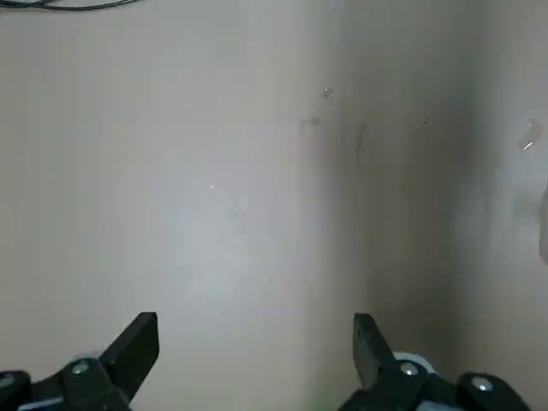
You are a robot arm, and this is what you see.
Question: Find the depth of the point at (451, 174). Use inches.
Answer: Approximately 23.3 in

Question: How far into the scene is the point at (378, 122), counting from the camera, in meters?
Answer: Approximately 0.578 m

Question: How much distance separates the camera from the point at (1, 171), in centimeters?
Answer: Approximately 59.8 cm

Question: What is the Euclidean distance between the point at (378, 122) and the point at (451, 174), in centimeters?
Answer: Approximately 16.3 cm

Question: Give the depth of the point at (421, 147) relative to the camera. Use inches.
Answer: Approximately 23.0 in

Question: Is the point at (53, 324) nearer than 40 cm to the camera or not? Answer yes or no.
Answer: No

